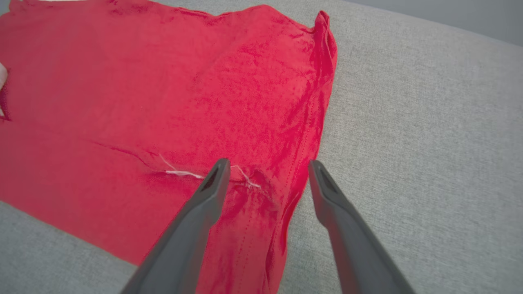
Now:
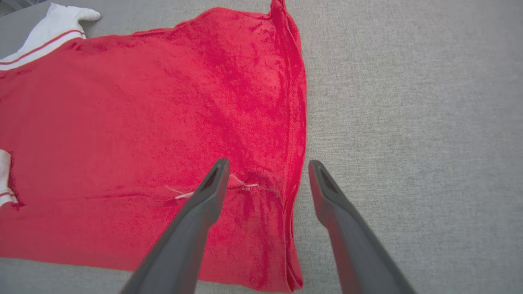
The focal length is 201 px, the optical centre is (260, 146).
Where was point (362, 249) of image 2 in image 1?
on the gripper
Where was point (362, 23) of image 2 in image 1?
[442, 172]
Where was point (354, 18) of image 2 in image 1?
[434, 161]
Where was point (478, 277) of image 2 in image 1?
out of view
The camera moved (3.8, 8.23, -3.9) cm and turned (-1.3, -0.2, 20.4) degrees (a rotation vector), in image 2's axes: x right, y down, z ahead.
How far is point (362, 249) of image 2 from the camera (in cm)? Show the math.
In image 1: it moves with the camera, so can't triangulate
Depth ≈ 6.1 cm
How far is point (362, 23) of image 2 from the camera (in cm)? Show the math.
In image 1: (442, 172)
Lens distortion: small
With the camera's turn undone = (442, 172) rotated by (1.3, 0.2, -20.4) degrees = (440, 102)
Shift in y = 102 - 23 = 79 px
Pixels from centre = 102 - 146 = -44 px
Depth = (focal length * move down - pixels from centre * move ahead) / shift = (201 * 8.23 - (-44) * (-3.9)) / 79 = (1654.23 - 171.6) / 79 = 1482.63 / 79 = 18.8 cm
